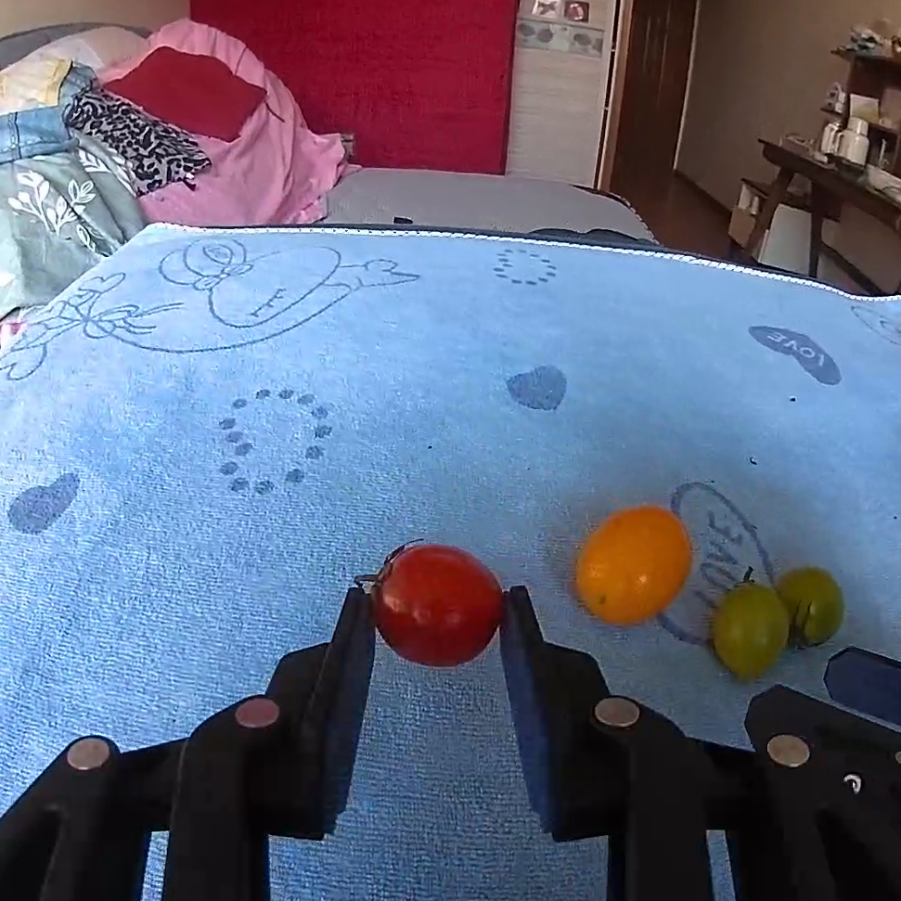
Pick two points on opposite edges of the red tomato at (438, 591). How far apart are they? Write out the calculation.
Actual span ≈ 2.6 cm
Endpoints: (431, 666), (443, 545)
Span in the image = √((443 - 431)² + (666 - 545)²) = 122 px
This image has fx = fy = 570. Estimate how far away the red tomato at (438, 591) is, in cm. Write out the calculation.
Distance = focal length × actual span / span in the image = 570 × 2.6 / 122 = 12.1 cm
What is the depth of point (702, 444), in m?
0.258
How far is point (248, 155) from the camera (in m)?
1.291
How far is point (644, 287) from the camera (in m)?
0.402
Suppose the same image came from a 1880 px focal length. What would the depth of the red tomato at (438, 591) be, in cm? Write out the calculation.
Distance = focal length × actual span / span in the image = 1880 × 2.6 / 122 = 40.1 cm
